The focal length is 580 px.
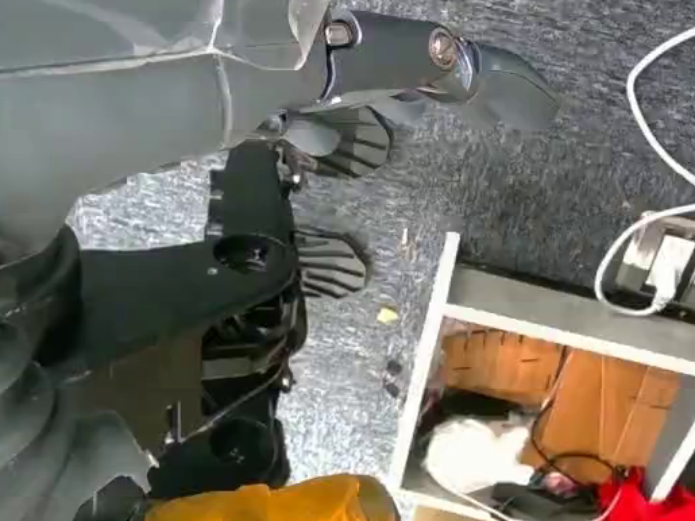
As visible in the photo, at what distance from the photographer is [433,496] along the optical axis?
92.0cm

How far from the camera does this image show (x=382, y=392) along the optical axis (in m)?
1.043

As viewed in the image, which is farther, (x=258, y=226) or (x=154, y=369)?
(x=258, y=226)

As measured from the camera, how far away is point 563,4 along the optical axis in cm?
68.1

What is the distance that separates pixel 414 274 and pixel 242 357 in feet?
1.791

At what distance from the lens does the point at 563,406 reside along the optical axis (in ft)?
2.773

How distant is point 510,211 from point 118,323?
61.4 cm

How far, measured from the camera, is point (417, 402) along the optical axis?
32.51 inches

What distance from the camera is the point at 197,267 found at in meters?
0.407

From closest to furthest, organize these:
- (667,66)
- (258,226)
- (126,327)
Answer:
(126,327) < (258,226) < (667,66)

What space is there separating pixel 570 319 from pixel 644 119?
28.0cm

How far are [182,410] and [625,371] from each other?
670 mm

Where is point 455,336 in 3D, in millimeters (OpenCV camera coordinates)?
(173, 121, 904)

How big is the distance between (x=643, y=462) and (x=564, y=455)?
0.122 metres

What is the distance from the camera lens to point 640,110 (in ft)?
2.297

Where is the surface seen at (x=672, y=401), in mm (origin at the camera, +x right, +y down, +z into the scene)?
(484, 211, 807)

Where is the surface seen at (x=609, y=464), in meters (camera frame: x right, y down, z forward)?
(0.412, 0.322, 0.864)

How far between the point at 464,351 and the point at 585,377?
18.7 cm

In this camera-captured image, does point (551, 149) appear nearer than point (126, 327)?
No

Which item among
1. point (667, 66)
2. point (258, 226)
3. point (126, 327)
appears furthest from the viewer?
point (667, 66)

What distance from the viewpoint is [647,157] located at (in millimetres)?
723

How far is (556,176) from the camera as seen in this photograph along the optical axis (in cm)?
77.3

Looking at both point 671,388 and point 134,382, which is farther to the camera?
point 671,388
